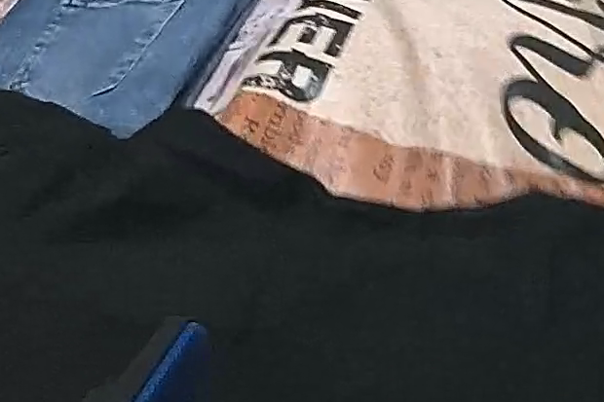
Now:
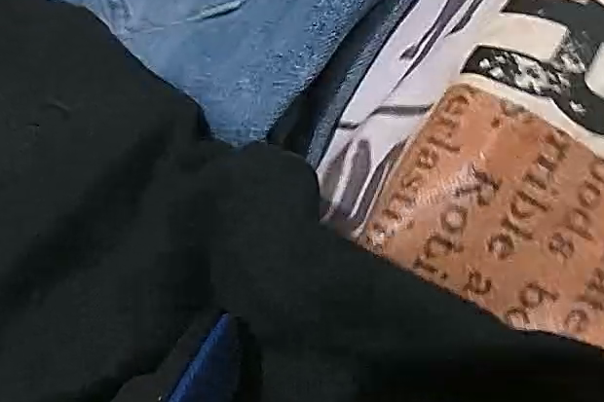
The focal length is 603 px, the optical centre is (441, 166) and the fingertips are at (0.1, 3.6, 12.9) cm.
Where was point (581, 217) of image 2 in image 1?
[295, 136]
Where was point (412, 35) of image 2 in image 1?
[212, 89]
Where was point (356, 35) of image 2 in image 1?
[184, 91]
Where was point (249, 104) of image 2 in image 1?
[140, 121]
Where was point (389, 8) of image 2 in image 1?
[198, 78]
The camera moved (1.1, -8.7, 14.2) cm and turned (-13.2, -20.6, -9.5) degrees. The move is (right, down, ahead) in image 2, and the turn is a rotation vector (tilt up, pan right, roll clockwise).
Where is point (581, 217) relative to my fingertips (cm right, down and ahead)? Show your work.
In image 1: (295, 136)
Lens distortion: small
Corrected for the turn = (295, 136) rotated by (13.2, 20.6, 9.5) degrees = (533, -13)
Shift in y = -13 - 217 = -230 px
Pixels from centre = -13 - 166 = -179 px
Depth = (focal length · move down - pixels from centre · move ahead) / shift = (603 · (-8.7) - (-179) · 14.2) / (-230) = (-5246.1 - (-2541.8)) / (-230) = -2704.3 / (-230) = 11.8 cm
Right of the camera = (x - centre x) · depth / focal length = (581 - 441) · 11.8 / 603 = 2.7 cm
Down from the camera = (y - centre y) · depth / focal length = (217 - 166) · 11.8 / 603 = 1.0 cm
Offset = (right, down, depth) - fingertips = (2.7, 1.0, 11.8) - (0.1, 3.6, 12.9) = (2.6, -2.6, -1.1) cm
Between the fingers? no
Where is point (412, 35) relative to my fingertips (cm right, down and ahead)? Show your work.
In image 1: (212, 89)
Lens distortion: too large to triangulate
Depth ≈ 16.6 cm
Right of the camera = (x - centre x) · depth / focal length = (412 - 441) · 16.6 / 603 = -0.8 cm
Down from the camera = (y - centre y) · depth / focal length = (35 - 166) · 16.6 / 603 = -3.6 cm
Offset = (right, down, depth) - fingertips = (-0.8, -3.6, 16.6) - (0.1, 3.6, 12.9) = (-0.9, -7.2, 3.7) cm
Between the fingers? no
